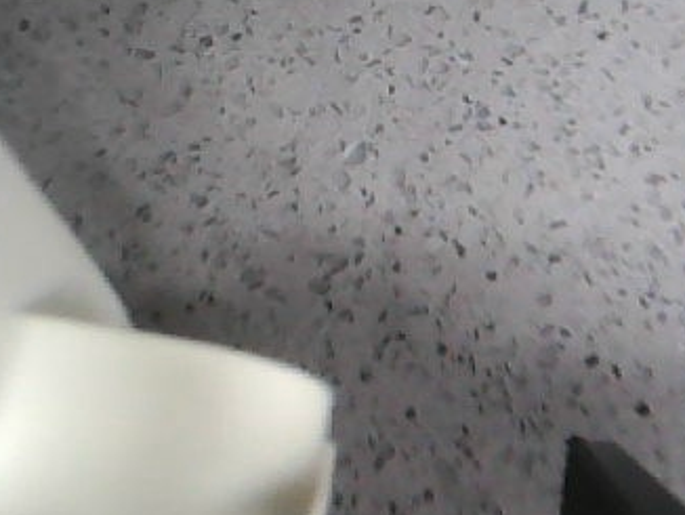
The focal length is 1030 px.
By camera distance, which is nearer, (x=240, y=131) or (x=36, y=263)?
(x=36, y=263)

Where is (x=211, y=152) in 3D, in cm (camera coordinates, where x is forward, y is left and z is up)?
(18.5, 2.3, 1.9)

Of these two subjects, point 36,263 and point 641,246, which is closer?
point 36,263

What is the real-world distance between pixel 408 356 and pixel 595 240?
0.039 meters

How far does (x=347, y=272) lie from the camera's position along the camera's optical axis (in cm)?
17.9

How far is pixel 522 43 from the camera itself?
0.192 meters

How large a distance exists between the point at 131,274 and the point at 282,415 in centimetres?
9.4

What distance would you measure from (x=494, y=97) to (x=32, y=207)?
11.0 centimetres

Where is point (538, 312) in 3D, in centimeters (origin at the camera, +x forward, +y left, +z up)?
(17.7, -3.4, -0.9)

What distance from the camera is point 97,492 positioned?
0.084 meters

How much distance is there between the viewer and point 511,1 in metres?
0.194

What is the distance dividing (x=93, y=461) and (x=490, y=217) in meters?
0.110

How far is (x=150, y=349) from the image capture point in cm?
8.9

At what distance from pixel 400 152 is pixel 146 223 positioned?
0.153 ft

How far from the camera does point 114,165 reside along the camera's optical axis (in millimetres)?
185

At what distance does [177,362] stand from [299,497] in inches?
0.62

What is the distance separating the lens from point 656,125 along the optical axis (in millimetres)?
187

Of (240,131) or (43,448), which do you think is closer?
(43,448)

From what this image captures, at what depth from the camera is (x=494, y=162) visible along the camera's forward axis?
0.185 m

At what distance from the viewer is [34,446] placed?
0.084m

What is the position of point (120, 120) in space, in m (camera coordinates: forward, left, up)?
(0.187, 0.040, 0.024)
